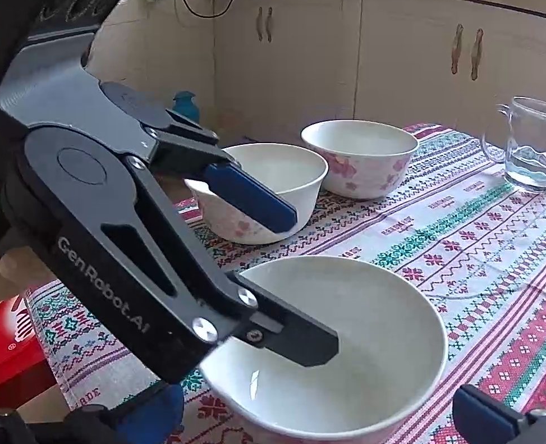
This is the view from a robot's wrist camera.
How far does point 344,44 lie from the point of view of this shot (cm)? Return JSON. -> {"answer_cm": 125.4}
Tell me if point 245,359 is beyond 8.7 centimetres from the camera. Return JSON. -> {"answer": true}
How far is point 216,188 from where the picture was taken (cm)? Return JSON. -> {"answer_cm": 20.3}
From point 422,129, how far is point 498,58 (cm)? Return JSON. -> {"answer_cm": 53.7}
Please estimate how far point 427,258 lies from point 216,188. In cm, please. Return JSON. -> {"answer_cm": 18.1}
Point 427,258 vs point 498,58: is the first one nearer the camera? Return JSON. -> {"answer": true}
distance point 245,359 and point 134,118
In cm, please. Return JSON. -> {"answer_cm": 11.4}
